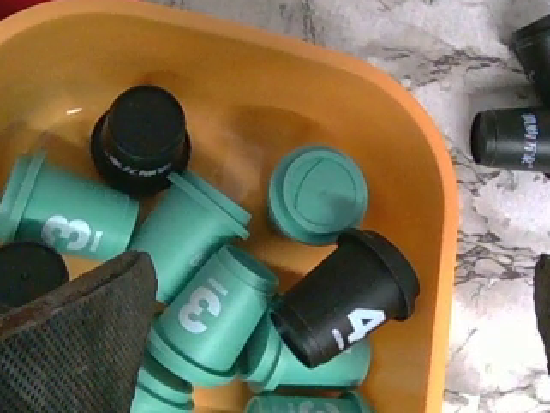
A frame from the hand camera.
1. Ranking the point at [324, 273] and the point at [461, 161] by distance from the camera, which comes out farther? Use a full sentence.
Of the point at [324, 273] and the point at [461, 161], the more distant from the viewpoint is the point at [461, 161].
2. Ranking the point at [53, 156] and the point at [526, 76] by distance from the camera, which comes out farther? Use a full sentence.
Of the point at [53, 156] and the point at [526, 76], the more distant from the viewpoint is the point at [526, 76].
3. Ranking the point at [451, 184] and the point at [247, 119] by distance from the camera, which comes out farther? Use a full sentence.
Of the point at [451, 184] and the point at [247, 119], the more distant from the viewpoint is the point at [247, 119].
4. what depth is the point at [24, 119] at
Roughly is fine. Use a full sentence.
Measured from the camera, the point at [24, 119] is 10 inches away.
